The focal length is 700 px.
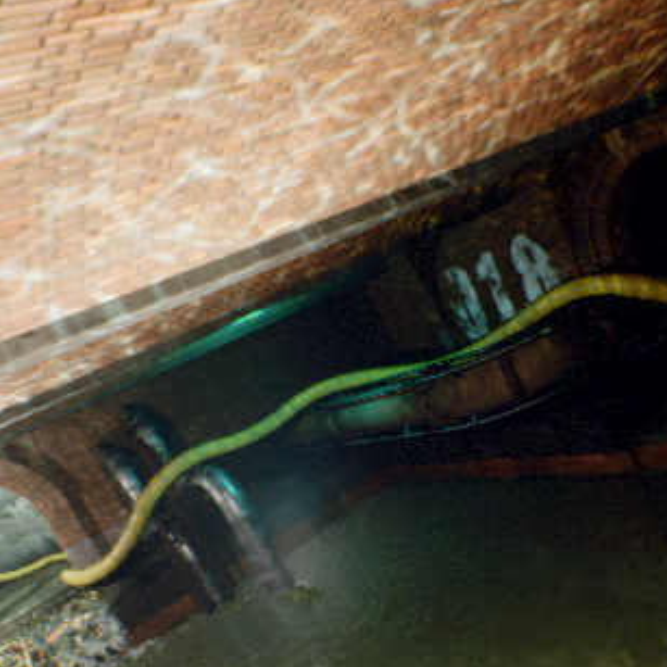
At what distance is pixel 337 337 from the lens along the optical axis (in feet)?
74.8

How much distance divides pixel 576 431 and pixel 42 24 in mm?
12326

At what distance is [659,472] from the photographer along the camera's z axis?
11.7 metres

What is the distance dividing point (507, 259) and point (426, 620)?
10.0 metres

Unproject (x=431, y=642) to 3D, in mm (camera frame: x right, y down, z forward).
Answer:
(2647, 8330, 17457)

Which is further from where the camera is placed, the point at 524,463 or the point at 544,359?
the point at 524,463

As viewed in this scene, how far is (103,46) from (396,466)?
1790 cm

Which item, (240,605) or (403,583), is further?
(403,583)

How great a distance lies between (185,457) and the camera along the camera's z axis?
1660 centimetres

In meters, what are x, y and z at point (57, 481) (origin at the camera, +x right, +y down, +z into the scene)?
(-7.00, 3.95, 18.50)

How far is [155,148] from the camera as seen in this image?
12.3 ft

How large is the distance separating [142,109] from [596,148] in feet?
38.0

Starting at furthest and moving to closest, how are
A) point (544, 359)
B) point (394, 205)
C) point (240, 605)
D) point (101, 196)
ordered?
point (240, 605) → point (544, 359) → point (394, 205) → point (101, 196)

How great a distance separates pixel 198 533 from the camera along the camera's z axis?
1633cm

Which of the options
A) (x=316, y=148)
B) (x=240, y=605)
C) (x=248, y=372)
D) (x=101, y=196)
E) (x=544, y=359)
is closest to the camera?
(x=101, y=196)

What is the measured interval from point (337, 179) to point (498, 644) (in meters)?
14.0

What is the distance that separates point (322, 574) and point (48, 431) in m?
8.02

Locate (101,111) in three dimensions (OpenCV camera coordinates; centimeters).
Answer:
(-91, -85, 313)

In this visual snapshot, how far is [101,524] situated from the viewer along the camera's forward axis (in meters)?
18.7

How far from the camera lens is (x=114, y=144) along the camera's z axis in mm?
3501

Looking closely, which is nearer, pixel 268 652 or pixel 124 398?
pixel 268 652

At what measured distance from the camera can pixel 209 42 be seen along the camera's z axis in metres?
2.94

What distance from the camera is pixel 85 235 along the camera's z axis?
14.0 ft
